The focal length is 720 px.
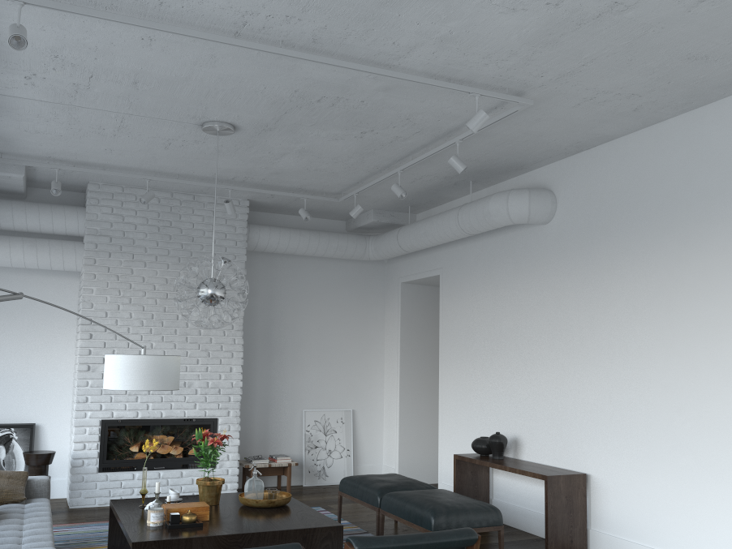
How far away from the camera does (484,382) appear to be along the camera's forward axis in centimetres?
705

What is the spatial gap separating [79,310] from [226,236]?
66.6 inches

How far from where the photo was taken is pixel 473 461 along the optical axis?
6.37 m

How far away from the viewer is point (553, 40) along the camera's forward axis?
3979 millimetres

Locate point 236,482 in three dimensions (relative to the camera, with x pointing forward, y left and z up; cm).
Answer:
(757, 137, -221)

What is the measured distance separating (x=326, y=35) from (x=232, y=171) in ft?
10.0

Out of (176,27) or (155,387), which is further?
(155,387)

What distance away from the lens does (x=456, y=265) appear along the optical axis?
767 centimetres

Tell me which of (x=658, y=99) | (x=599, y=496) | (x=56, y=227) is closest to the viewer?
(x=658, y=99)

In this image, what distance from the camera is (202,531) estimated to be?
435 cm

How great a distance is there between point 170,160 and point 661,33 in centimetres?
423

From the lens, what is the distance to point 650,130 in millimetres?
5325

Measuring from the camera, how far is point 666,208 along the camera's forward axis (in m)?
5.13

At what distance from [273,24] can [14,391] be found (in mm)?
5287

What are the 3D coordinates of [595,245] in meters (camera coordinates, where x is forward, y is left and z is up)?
(5.77, -1.83, 0.23)

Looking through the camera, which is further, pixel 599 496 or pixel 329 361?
pixel 329 361

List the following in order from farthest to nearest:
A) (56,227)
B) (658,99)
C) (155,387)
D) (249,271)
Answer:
(249,271), (56,227), (658,99), (155,387)

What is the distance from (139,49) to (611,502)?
454cm

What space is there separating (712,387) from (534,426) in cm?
190

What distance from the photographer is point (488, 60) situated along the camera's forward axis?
4.24m

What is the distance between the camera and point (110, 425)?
7.12 metres

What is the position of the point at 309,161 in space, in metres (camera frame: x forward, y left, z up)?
(6.44, 0.50, 1.01)

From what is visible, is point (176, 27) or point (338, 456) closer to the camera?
point (176, 27)
